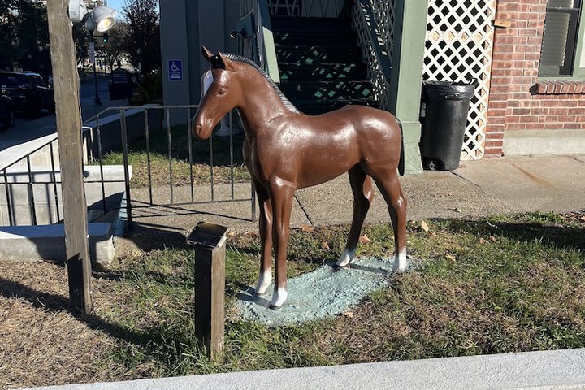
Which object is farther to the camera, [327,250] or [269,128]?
[327,250]

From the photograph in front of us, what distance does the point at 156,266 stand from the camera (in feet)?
13.4

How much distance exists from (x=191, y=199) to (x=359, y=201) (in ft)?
8.38

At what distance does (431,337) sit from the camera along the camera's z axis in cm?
309

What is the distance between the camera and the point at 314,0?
1188 centimetres

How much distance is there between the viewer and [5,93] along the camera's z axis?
1789 centimetres

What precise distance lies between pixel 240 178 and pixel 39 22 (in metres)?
30.9

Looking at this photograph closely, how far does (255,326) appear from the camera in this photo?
320 cm

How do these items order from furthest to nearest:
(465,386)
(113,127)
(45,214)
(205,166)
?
(113,127) → (205,166) → (45,214) → (465,386)

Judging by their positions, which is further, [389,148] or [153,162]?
[153,162]

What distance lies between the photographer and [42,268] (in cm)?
404

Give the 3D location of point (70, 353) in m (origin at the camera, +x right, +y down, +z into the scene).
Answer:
(-1.25, 0.89, 2.93)

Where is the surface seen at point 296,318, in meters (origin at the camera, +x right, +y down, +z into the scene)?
(0.03, 0.79, 3.32)

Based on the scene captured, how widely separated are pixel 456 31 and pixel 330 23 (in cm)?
276

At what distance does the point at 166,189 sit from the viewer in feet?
21.1

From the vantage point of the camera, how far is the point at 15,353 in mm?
2918

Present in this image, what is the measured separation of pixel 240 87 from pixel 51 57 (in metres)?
1.09

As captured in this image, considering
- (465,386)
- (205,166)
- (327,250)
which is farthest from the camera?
(205,166)

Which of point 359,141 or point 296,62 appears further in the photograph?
point 296,62

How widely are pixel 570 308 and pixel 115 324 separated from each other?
2.91 meters

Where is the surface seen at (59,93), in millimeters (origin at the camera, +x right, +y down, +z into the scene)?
(-1377, -599, 3084)

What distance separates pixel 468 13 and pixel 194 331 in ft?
20.4

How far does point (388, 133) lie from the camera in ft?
11.5
